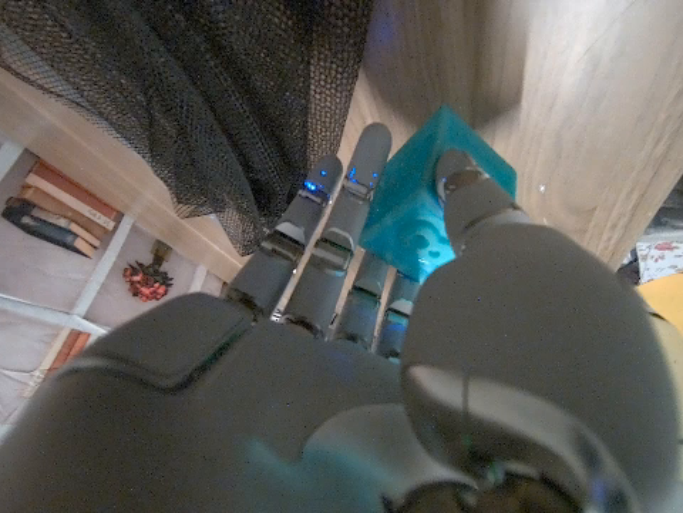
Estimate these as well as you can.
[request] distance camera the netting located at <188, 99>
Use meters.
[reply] 0.218 meters.
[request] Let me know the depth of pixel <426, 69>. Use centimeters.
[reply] 16.3 centimeters.
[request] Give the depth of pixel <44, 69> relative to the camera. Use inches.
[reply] 11.7 inches.
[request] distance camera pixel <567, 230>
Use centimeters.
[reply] 22.0 centimeters.
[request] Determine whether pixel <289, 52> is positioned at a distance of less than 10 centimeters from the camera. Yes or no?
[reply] No.
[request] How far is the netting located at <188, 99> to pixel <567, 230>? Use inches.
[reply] 10.9 inches.
